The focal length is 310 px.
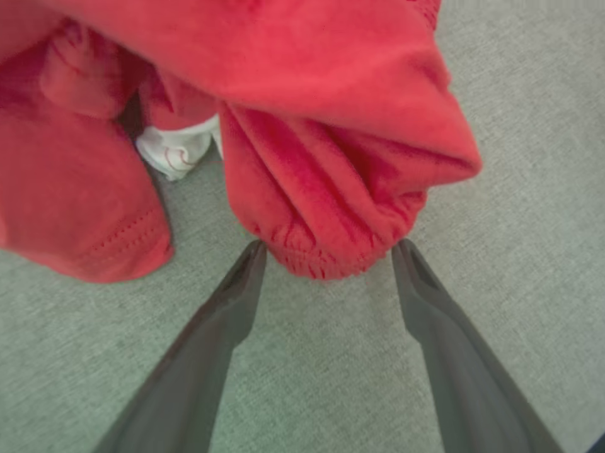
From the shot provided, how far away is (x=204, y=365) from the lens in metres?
0.067

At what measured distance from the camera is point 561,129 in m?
0.137

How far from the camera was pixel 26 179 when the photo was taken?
0.080m

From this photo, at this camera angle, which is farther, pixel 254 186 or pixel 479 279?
pixel 479 279

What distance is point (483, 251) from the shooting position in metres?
0.121

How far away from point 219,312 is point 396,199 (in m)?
0.055

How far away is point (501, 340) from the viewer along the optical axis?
4.50 inches

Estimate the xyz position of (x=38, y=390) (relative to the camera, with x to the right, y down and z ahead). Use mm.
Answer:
(-88, 55, 101)

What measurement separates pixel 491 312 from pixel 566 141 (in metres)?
0.093

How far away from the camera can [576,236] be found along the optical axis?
4.96 inches

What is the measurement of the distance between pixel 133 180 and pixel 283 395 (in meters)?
0.087

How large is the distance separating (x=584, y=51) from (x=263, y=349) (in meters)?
0.219

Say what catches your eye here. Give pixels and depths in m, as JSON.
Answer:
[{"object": "white label", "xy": [177, 153], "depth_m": 0.107}]

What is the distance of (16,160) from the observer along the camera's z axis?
8.0 cm

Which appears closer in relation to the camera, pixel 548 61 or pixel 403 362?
pixel 403 362

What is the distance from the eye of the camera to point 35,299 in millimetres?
108

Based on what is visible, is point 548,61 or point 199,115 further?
point 548,61

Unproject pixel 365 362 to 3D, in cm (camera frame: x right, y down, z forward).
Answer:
(2.3, 5.1, 11.1)
